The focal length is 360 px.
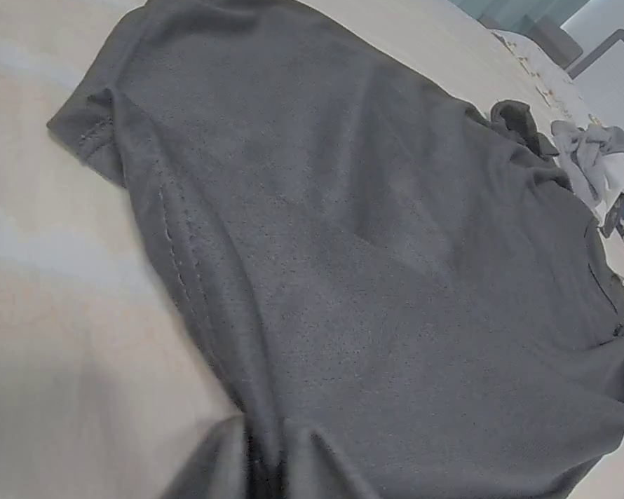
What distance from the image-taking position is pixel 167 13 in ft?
0.530

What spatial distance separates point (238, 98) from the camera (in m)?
0.161

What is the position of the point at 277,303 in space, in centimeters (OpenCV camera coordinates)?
(-1.2, 1.9, 12.5)

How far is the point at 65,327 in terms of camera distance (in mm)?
85

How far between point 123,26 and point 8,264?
13.1cm

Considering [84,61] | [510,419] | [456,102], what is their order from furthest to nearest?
[456,102], [510,419], [84,61]

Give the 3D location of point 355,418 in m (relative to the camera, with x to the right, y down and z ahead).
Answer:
(0.016, 0.059, 0.122)

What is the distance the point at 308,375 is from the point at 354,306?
0.110ft

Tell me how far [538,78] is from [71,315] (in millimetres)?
1458

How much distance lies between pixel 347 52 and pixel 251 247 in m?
0.178

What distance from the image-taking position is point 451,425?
14.6cm

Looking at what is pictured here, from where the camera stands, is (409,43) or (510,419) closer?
(510,419)

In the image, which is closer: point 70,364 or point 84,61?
point 70,364

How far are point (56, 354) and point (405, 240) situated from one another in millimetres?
153

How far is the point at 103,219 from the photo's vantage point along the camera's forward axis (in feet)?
0.345

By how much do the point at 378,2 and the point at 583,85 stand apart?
1473mm

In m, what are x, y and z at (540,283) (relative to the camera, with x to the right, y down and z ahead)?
(0.179, 0.027, 0.264)

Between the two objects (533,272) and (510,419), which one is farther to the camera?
(533,272)

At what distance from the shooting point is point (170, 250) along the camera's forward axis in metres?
0.111

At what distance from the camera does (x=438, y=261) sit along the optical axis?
18.7cm

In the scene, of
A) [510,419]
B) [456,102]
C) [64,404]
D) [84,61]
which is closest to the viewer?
[64,404]

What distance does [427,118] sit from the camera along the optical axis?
0.264 metres

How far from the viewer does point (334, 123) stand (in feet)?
0.608
